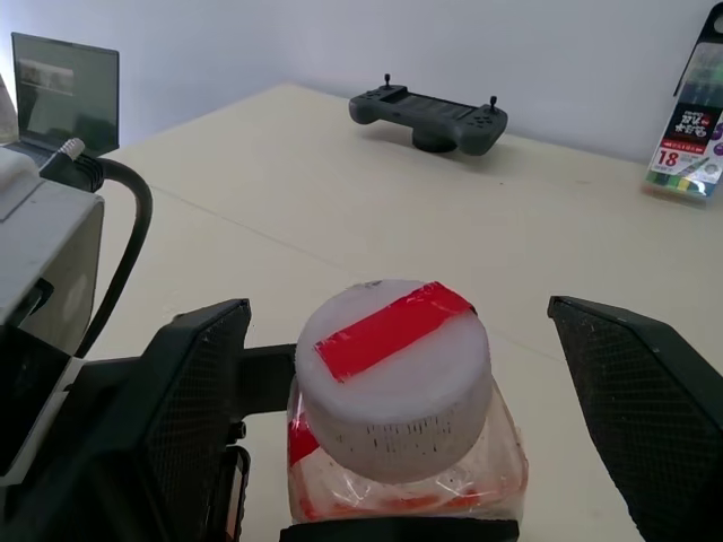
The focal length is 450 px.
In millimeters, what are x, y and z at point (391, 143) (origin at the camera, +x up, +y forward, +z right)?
(179, 620, 49)

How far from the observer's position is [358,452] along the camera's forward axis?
82mm

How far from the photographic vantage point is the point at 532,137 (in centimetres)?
63.1

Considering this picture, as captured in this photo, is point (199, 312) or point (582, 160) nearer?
point (199, 312)

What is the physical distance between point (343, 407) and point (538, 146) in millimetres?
617

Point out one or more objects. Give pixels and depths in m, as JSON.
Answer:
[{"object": "bottle", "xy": [395, 417], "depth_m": 0.076}]

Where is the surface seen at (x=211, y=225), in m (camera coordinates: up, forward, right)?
(0.049, 0.460, -0.150)

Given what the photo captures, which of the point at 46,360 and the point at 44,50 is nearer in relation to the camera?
the point at 46,360

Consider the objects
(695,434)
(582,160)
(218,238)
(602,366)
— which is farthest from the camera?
(582,160)

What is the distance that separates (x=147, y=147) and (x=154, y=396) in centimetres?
64.7

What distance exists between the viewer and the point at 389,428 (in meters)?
0.077

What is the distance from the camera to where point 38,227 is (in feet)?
0.279

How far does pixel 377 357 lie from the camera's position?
0.272 ft

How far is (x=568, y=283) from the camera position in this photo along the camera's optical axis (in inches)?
15.12

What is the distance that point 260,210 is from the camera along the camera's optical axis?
19.00 inches

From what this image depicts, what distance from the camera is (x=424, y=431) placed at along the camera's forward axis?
0.257 feet

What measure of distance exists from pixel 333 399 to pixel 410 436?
15 mm

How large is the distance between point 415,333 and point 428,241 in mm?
358
